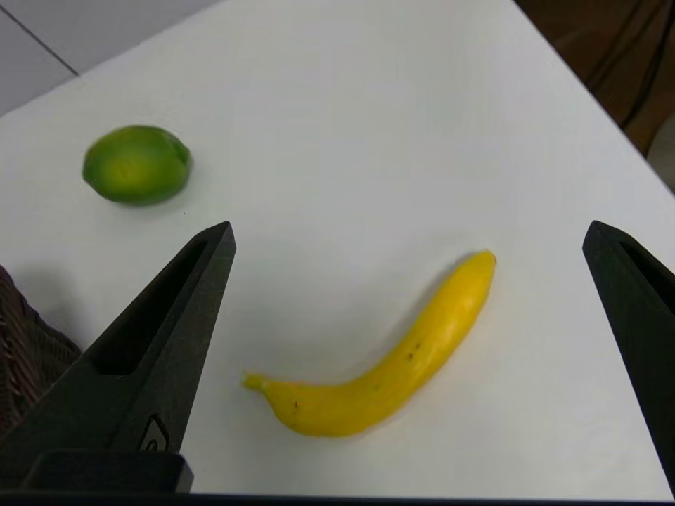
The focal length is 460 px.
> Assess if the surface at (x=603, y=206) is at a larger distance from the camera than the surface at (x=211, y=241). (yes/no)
Yes.
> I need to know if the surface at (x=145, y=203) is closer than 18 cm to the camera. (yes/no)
No.
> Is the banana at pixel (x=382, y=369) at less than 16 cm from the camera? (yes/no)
No.
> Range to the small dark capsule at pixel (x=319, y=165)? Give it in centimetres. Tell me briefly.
This photo doesn't show any small dark capsule.
